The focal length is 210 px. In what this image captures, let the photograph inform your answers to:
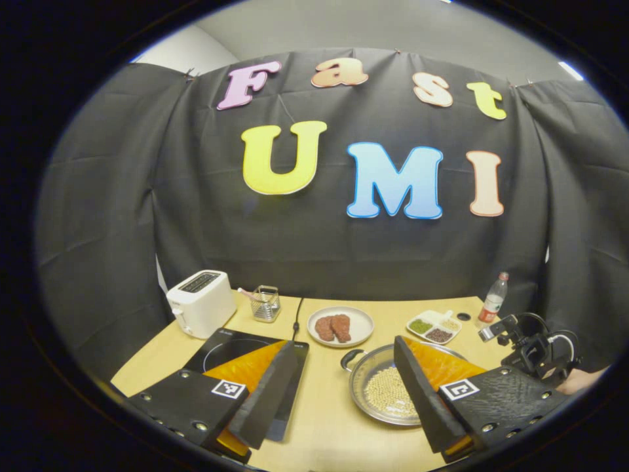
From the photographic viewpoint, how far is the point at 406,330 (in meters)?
0.585

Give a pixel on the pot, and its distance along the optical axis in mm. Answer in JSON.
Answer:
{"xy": [357, 387], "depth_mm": 323}

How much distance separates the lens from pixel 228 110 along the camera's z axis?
0.755 metres

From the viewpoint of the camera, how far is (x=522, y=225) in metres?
0.618

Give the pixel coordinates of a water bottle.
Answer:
(494, 300)

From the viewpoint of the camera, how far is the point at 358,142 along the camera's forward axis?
723mm

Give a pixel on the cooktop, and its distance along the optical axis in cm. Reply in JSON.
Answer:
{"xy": [221, 351], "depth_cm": 44.3}

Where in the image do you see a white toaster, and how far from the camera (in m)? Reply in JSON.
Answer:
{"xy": [200, 301], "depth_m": 0.530}

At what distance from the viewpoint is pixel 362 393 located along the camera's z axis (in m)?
0.312

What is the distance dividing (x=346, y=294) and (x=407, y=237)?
38.1 centimetres

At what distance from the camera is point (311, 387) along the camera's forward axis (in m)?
0.377

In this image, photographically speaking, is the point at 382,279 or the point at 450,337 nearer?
the point at 450,337

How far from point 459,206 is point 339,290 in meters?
0.655

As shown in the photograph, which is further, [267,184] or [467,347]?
[267,184]

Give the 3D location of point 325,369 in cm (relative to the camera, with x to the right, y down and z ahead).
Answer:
(1.5, 39.4, 44.4)

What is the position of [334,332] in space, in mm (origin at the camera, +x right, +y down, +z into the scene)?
(53, 338, 586)

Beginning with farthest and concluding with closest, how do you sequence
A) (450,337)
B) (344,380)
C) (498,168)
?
(498,168), (450,337), (344,380)

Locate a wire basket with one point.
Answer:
[264, 303]

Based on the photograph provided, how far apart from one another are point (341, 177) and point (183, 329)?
83.2 centimetres

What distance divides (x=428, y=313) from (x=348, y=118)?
0.915 meters

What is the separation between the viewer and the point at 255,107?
0.742m

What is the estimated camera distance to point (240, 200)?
32.69 inches
